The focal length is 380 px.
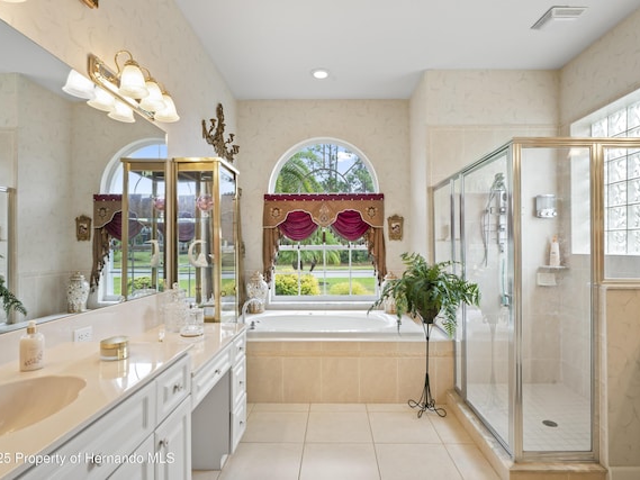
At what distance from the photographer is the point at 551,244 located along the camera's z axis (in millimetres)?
2080

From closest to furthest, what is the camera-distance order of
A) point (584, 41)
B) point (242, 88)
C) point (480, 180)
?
point (480, 180)
point (584, 41)
point (242, 88)

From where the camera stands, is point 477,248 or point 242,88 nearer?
point 477,248

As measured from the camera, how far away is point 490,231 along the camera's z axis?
7.79ft

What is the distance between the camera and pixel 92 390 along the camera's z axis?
1069 millimetres

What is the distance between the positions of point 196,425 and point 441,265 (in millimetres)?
1969

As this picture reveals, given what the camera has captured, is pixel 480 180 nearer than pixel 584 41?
Yes

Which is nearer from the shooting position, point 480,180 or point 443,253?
point 480,180

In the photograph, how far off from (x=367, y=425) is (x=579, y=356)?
1424mm

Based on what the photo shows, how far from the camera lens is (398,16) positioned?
8.73 ft

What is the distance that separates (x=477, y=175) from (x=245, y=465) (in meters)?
2.33

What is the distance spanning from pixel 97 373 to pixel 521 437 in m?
2.07

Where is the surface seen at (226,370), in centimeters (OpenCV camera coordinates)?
(-51, 71, 207)

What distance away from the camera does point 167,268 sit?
2350 millimetres

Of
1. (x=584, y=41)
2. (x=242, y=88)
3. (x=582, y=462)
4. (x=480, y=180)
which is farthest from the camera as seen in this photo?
(x=242, y=88)

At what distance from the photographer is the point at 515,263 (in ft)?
6.66

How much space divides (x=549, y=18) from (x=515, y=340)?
2229mm

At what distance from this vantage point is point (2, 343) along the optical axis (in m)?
1.22

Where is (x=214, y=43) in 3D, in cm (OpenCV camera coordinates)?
(-84, -157, 303)

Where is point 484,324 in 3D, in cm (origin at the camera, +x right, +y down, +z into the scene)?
(111, 57, 251)

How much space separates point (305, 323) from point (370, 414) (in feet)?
4.46

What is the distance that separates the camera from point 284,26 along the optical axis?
2.80 meters

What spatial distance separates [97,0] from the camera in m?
1.69
